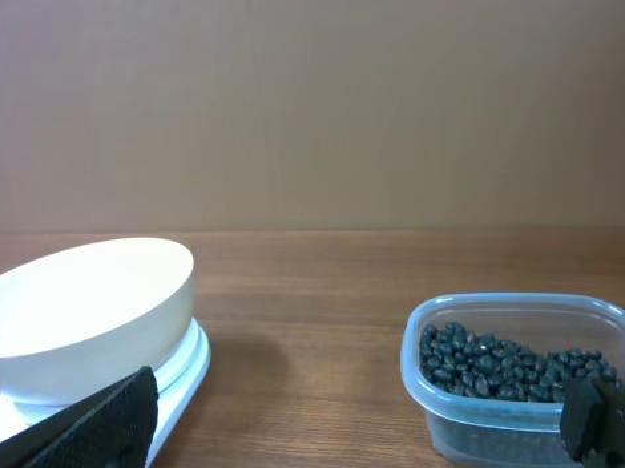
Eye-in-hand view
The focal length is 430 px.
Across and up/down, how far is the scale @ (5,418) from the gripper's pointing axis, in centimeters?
Left by 26.7 centimeters, then down by 18.1 centimeters.
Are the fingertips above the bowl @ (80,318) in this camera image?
No.
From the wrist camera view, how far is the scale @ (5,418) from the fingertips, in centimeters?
35.9 centimeters.
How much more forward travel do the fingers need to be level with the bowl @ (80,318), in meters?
0.232 meters.
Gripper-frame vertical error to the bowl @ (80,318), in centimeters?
Down by 14.4 centimeters.
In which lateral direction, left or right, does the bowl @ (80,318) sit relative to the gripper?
Left.
